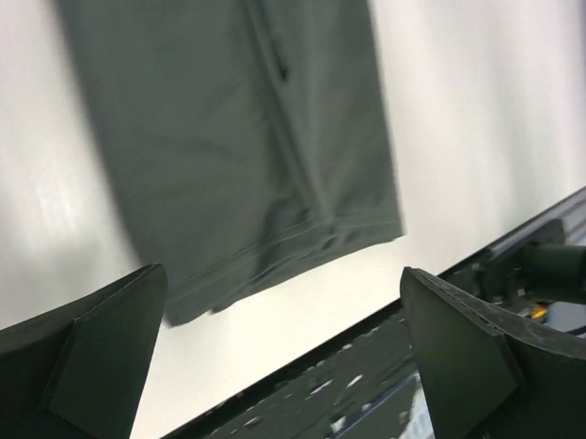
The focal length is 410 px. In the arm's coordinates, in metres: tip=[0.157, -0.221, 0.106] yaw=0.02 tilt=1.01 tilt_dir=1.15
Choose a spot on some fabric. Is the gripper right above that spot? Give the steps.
Fabric: at (229, 85)
Spot straight below the gripper: (183, 258)
Offset right in the image: about 0.027 m
Offset up in the image: about 0.104 m
Image right, in the arm's axes = (cos(yaw), sin(yaw)) = (cos(0.02), sin(0.02)) = (1.000, 0.020)
Image up, in the arm's axes = (-sin(yaw), cos(yaw)) = (-0.020, 1.000)
Move = offset right * image right + offset up * image up = 0.027 * (1.000, 0.020) + 0.104 * (-0.020, 1.000) = (0.025, 0.105) m
Goal = tip + move = (0.157, -0.221) + (0.025, 0.105) = (0.182, -0.116) m
Distance to move = sqrt(0.025^2 + 0.105^2) = 0.108 m
Lined up (within 0.02 m)? 0.108 >= 0.02, so no
